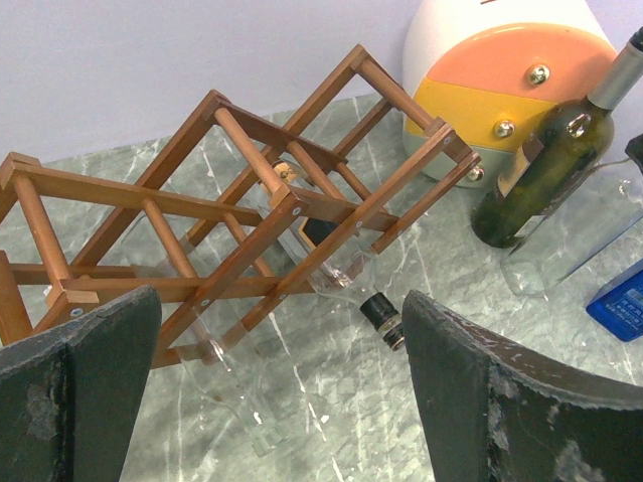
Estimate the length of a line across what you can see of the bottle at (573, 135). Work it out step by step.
Actual size ≈ 6.8 cm
Edge pixels: (546, 115), (600, 155)
Size in pixels = sqrt((600 - 546)^2 + (155 - 115)^2) = 67 px
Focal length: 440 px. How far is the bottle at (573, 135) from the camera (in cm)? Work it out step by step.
Distance from the camera = focal length * actual size / size in pixels = 440 * 6.8 / 67 = 44.7 cm
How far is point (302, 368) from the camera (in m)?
0.477
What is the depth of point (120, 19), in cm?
50.1
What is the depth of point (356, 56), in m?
0.407
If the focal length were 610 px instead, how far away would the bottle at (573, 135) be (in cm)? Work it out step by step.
Distance from the camera = focal length * actual size / size in pixels = 610 * 6.8 / 67 = 61.9 cm
